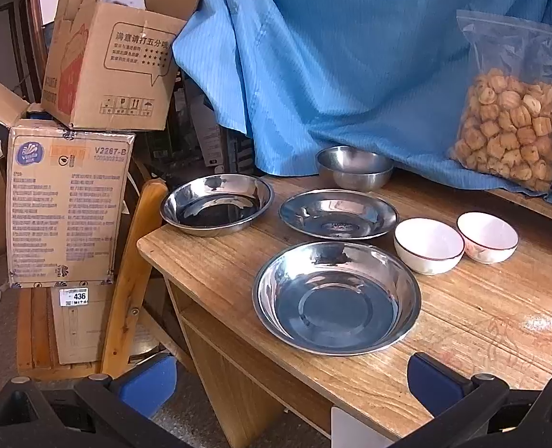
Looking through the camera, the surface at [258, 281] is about 35 centimetres away.
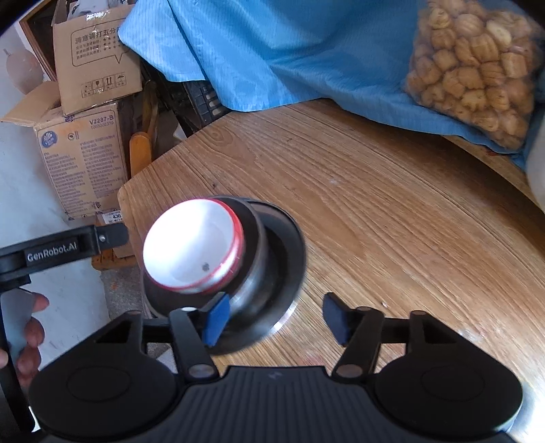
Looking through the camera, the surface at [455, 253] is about 21 centimetres away.
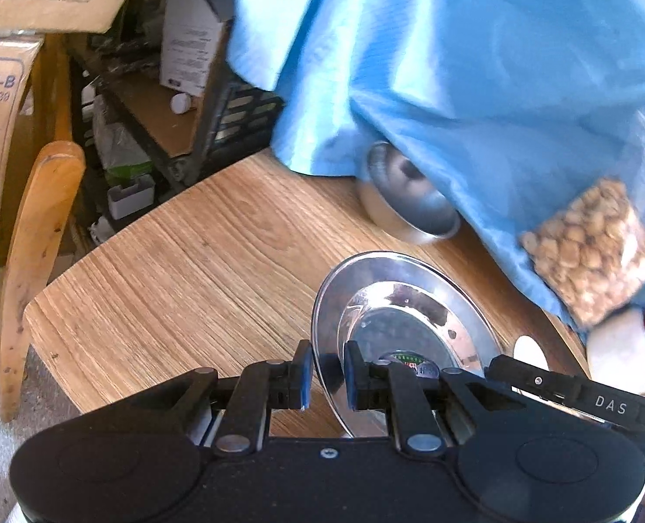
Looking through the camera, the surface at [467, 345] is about 20 centimetres away.
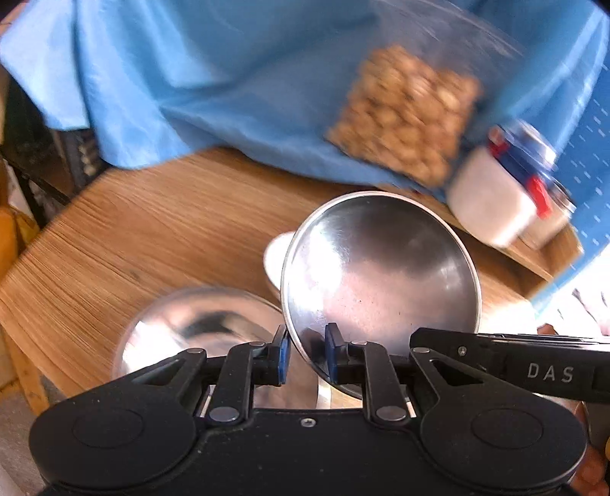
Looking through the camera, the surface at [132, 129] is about 30 centimetres away.
